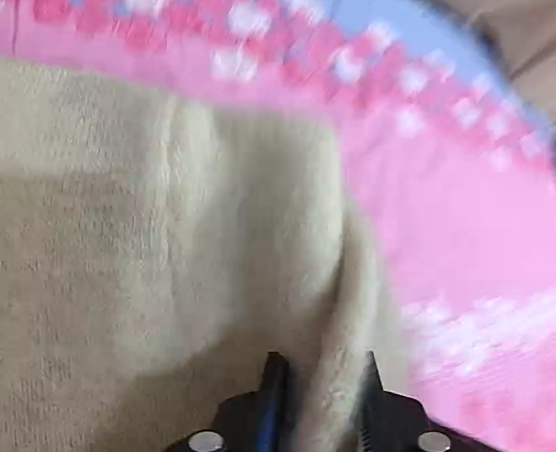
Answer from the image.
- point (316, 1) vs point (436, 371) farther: point (316, 1)
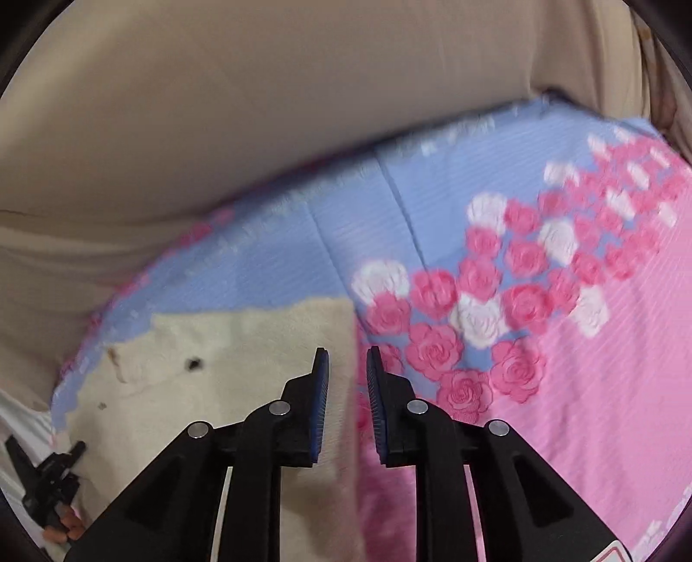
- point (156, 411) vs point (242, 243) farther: point (242, 243)
